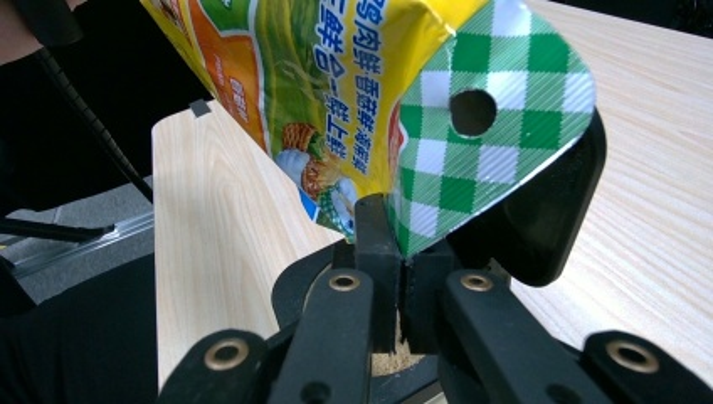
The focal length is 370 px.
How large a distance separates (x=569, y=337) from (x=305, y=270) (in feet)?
0.494

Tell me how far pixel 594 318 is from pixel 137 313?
1.246 ft

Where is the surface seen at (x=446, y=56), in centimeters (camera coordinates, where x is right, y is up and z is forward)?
(1.6, 2.5, 6.3)

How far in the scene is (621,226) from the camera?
9.58 inches

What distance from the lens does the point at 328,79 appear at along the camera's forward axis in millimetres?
95

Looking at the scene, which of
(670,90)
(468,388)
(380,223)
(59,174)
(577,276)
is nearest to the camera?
(468,388)

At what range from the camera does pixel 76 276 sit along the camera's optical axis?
1167 mm

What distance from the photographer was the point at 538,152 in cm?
6.1

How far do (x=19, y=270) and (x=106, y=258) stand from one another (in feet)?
1.056

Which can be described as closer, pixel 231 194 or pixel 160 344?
pixel 160 344

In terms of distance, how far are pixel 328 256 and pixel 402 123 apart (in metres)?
0.103

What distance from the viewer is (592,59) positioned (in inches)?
15.85

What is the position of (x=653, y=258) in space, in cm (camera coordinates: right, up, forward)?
(18.3, -3.5, 22.3)

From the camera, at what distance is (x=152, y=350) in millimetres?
328

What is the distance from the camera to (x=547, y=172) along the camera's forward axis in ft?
0.317

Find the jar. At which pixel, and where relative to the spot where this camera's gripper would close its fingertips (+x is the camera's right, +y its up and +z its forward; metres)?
(545,219), offset (0.047, 0.001, -0.006)

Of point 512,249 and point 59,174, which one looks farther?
point 59,174

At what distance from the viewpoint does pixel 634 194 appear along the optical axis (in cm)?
26.0
